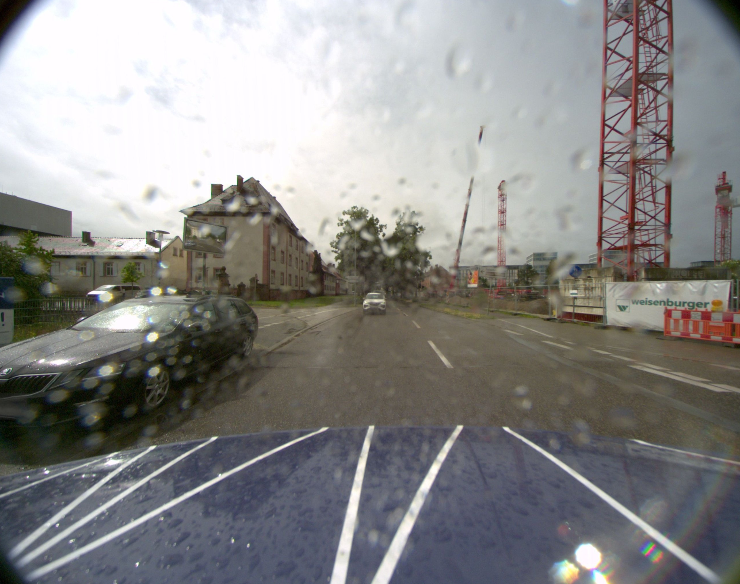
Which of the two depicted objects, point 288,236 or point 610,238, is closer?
point 610,238

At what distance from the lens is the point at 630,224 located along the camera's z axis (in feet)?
45.0

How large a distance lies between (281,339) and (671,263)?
19.5 meters

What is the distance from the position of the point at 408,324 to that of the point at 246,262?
28.9 metres

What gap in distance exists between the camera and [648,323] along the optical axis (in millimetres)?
9449

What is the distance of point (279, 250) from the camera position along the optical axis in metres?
38.6

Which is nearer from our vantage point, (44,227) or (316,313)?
(316,313)

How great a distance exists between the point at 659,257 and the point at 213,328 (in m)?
20.7

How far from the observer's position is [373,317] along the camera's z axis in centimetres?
1702

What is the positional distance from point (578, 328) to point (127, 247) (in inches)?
1981

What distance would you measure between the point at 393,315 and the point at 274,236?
83.2ft

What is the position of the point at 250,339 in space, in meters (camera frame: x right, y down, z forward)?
(-2.91, 1.15, 6.32)

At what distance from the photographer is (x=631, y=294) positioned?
10.1 metres

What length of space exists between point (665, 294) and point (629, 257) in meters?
6.03

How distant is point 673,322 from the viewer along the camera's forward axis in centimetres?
866

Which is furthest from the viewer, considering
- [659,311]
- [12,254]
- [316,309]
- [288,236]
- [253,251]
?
[288,236]

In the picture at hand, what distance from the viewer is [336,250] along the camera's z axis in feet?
111

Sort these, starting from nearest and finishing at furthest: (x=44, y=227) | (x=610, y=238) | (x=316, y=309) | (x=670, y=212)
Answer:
1. (x=670, y=212)
2. (x=610, y=238)
3. (x=316, y=309)
4. (x=44, y=227)

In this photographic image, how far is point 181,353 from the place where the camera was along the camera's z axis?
394 centimetres

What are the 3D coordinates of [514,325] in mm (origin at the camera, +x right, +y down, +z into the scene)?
(7248, 1685, 13150)

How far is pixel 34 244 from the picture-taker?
30.4 metres

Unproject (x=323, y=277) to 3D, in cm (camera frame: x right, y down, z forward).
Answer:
(-1282, -398, 7182)

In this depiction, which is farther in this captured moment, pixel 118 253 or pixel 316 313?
pixel 118 253
